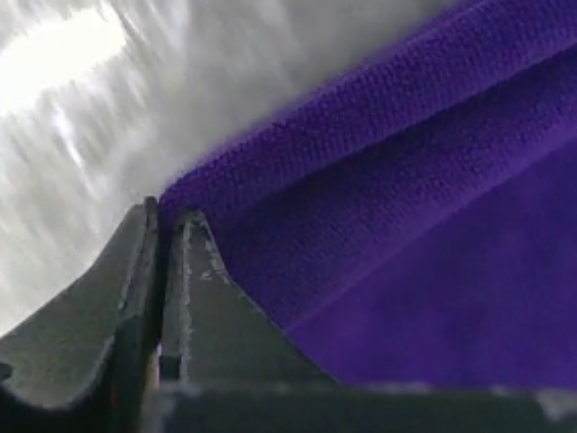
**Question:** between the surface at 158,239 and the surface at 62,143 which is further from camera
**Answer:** The surface at 62,143.

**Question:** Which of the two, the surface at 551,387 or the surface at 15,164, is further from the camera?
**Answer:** The surface at 551,387.

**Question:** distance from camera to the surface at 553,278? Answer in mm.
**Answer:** 259mm.

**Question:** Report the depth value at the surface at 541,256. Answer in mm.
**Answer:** 256mm.

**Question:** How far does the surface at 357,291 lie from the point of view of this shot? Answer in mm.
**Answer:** 247mm.

